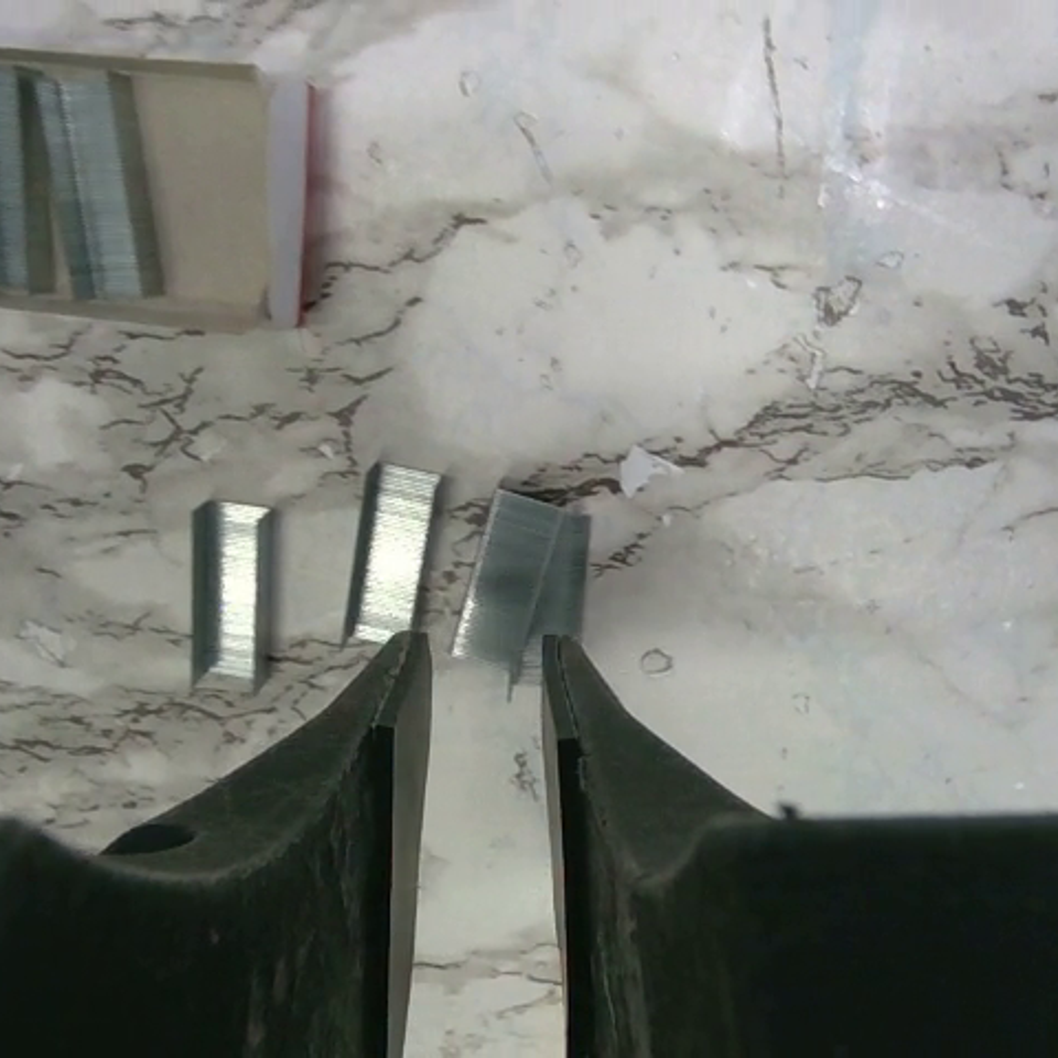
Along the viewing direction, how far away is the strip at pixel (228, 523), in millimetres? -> 179 millimetres
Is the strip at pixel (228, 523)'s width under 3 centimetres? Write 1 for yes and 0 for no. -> 1
